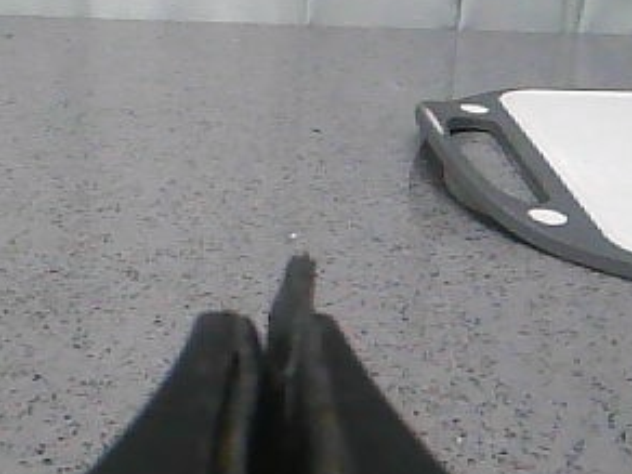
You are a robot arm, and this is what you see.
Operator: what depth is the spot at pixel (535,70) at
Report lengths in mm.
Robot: Close to 690 millimeters.
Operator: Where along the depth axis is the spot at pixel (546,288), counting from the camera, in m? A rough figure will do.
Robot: Close to 0.39 meters.
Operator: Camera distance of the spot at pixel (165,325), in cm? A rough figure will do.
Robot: The spot at pixel (165,325) sits about 35 centimeters away.
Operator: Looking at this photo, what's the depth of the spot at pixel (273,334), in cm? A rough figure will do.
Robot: Somewhere near 13 centimeters.
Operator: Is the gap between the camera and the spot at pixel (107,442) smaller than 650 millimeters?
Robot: yes
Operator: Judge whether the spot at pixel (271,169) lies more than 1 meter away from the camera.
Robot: no
